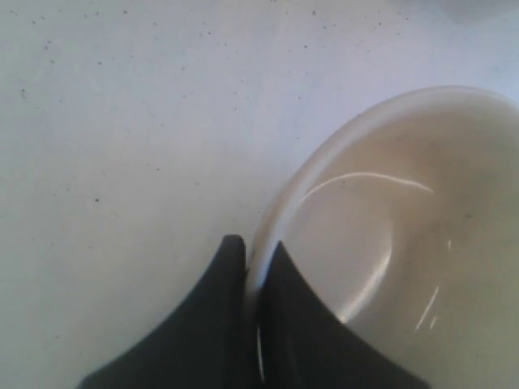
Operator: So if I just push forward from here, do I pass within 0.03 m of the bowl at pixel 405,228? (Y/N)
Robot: N
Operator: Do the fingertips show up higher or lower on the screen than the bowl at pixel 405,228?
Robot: The fingertips are lower in the picture.
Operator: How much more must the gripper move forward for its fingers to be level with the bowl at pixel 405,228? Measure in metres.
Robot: 0.050 m ahead.
